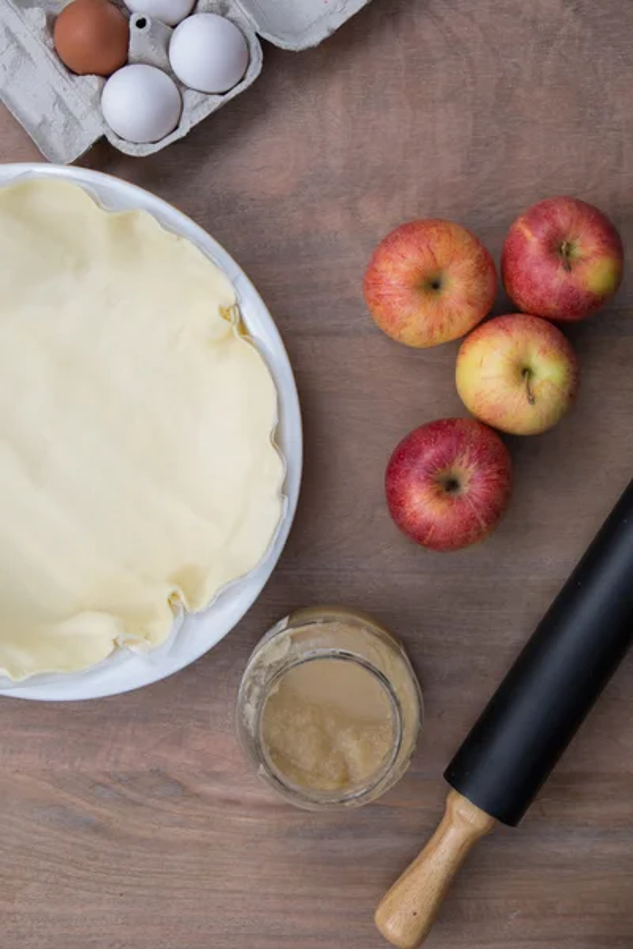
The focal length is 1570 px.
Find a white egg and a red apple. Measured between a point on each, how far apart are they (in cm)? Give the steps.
White egg: pixel (208, 52), depth ≈ 85.4 cm
Red apple: pixel (448, 483), depth ≈ 85.5 cm
Offset across the image ≈ 26.8 cm
Depth offset = 85.5 - 85.4 = 0.1 cm
Total distance = sqrt(offset across the image^2 + depth offset^2) = sqrt(26.8^2 + 0.1^2) = 26.8 cm
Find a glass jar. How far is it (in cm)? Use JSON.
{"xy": [329, 709], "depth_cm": 85.6}
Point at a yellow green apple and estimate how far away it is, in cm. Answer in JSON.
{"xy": [518, 374], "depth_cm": 84.3}
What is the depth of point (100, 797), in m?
0.908
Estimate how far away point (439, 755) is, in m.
0.900
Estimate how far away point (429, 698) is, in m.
0.899
